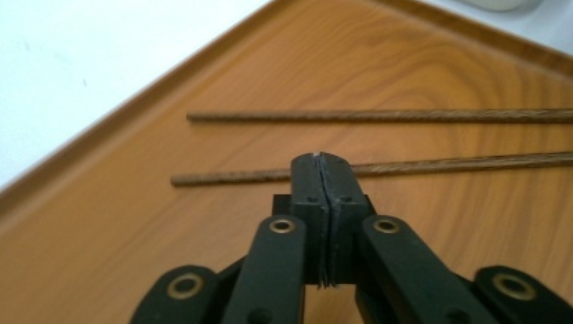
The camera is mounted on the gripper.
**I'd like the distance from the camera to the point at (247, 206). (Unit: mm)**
Close to 148 mm.

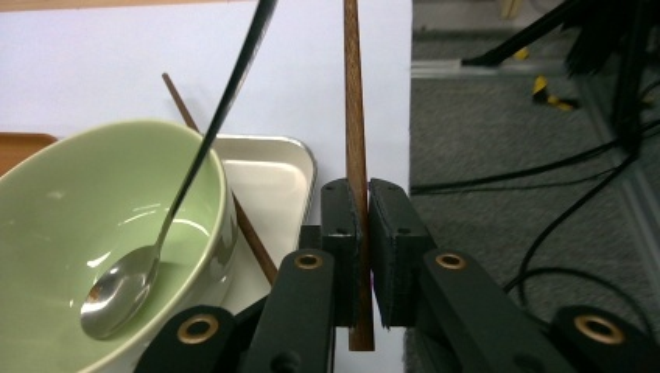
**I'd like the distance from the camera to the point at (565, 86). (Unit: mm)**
Close to 1089 mm.

